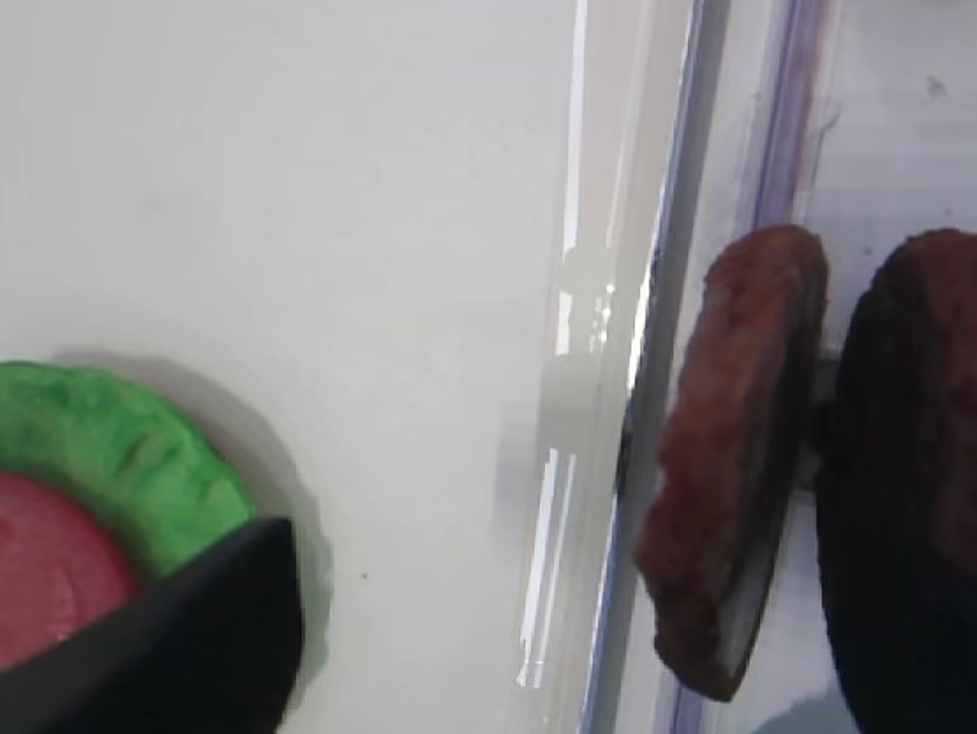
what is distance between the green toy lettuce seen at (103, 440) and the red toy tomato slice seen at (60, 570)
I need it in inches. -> 1.3
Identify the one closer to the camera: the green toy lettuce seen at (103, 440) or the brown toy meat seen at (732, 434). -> brown toy meat
